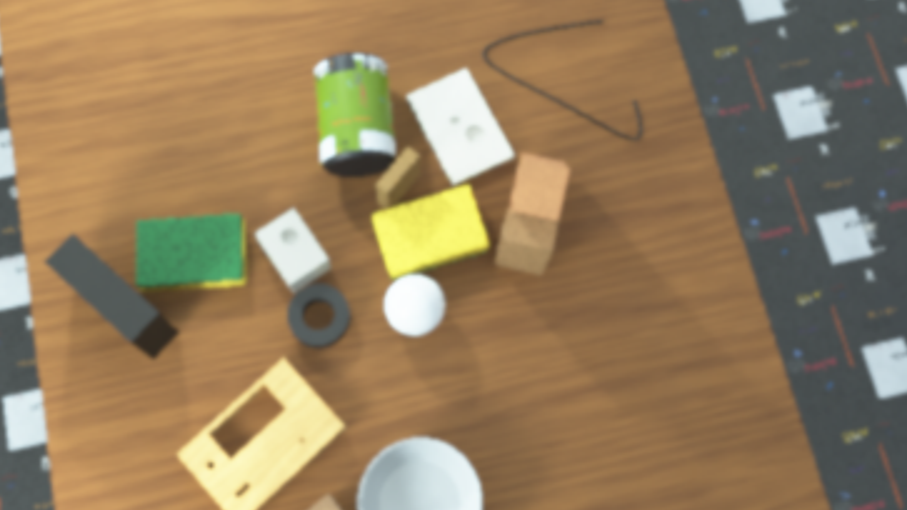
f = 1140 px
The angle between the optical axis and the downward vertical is 15 degrees.
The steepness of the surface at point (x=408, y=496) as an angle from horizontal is 0 degrees.
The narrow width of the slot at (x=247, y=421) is 3cm.
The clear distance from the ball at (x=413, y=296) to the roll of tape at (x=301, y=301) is 4cm.
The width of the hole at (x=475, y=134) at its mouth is 2cm.
